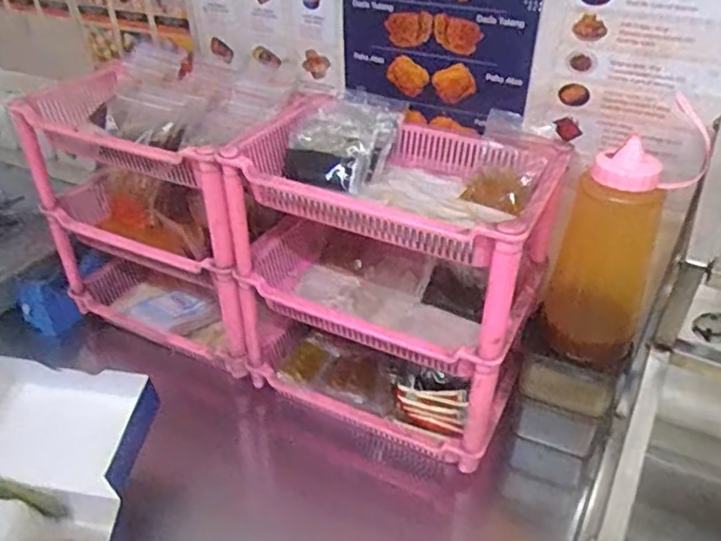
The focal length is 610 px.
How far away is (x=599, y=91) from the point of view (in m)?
0.580

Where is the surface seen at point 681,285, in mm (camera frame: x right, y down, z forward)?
(239, 11, 455)

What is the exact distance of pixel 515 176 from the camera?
613mm

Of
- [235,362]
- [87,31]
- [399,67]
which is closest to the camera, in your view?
[399,67]

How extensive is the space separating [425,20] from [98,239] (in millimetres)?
479

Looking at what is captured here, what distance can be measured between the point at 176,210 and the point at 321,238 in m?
0.205

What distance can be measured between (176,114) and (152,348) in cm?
38.6

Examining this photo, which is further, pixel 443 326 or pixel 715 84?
pixel 443 326

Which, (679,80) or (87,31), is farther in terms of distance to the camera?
(87,31)

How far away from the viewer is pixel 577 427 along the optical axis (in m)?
0.680

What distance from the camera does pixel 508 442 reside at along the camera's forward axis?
0.734 metres

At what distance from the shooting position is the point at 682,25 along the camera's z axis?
51.9cm

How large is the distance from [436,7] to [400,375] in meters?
0.419

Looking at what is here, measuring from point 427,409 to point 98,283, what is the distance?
0.534 m

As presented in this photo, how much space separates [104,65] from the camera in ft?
2.991

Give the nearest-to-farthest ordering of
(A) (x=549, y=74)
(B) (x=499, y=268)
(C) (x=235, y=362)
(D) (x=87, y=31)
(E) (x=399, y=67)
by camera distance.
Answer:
(B) (x=499, y=268) → (A) (x=549, y=74) → (E) (x=399, y=67) → (C) (x=235, y=362) → (D) (x=87, y=31)

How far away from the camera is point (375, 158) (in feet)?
2.156

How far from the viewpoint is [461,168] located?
0.673 m

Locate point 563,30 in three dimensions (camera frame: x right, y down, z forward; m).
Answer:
(0.187, -0.221, 0.565)

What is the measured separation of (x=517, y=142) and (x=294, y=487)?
58.4 cm

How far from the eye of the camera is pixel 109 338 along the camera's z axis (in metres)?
0.927

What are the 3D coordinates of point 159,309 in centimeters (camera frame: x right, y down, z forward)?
(-29.2, 5.7, 88.6)
